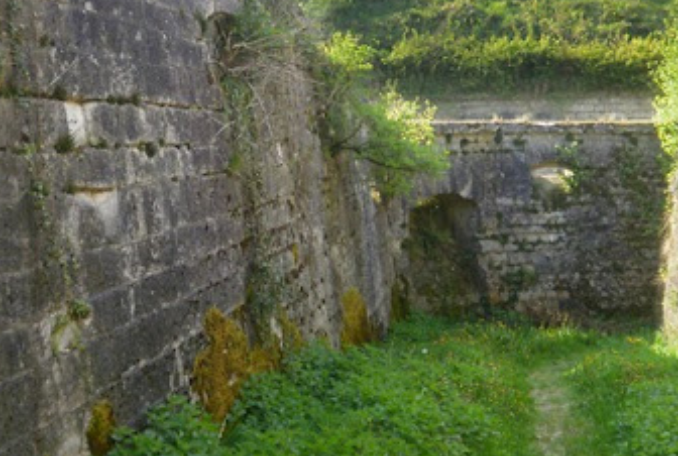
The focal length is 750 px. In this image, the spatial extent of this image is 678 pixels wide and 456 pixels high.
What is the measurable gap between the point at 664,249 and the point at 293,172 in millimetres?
9419

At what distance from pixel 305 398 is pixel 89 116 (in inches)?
123

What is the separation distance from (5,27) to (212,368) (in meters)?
2.87

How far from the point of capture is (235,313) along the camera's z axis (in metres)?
6.11

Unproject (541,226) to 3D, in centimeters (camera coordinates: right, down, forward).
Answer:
(407, -4, 1531)

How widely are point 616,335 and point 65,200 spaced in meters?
12.6

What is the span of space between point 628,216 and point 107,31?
42.9 ft

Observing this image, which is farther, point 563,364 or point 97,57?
point 563,364

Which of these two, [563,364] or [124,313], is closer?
[124,313]

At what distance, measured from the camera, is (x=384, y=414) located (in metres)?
6.17

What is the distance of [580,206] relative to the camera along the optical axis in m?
15.3

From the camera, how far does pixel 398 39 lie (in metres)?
26.5

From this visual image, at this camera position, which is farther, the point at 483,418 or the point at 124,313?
the point at 483,418

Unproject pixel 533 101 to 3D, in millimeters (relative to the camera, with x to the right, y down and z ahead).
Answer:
(6277, -4093, 24202)

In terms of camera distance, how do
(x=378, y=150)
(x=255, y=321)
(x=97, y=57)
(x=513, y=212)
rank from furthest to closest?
(x=513, y=212) > (x=378, y=150) > (x=255, y=321) > (x=97, y=57)

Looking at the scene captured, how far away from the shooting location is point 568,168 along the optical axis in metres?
15.4

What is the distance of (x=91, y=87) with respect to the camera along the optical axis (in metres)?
4.18

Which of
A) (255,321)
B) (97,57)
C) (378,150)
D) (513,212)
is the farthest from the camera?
(513,212)

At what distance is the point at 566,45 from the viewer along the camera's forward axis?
80.2 feet

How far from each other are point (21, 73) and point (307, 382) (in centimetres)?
397

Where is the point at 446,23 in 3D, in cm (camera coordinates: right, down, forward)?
(388, -739, 2670)

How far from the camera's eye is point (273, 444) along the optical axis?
4877 mm

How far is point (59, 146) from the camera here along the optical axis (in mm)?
3851
